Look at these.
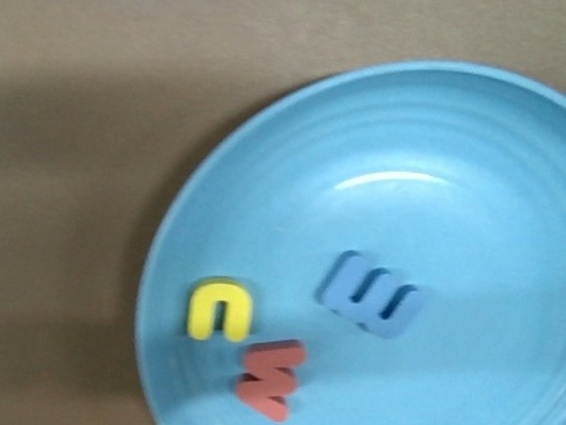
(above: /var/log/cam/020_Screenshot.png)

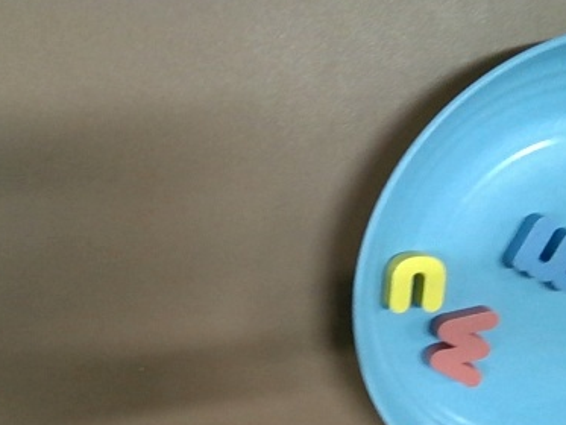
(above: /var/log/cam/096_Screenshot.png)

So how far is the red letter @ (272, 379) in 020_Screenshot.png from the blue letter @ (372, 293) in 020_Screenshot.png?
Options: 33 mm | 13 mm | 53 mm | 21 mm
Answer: 53 mm
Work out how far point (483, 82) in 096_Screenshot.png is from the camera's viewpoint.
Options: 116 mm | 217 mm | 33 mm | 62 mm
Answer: 217 mm
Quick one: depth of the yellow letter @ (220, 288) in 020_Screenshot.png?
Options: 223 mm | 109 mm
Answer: 223 mm
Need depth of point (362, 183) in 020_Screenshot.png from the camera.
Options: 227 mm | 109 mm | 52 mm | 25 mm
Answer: 227 mm
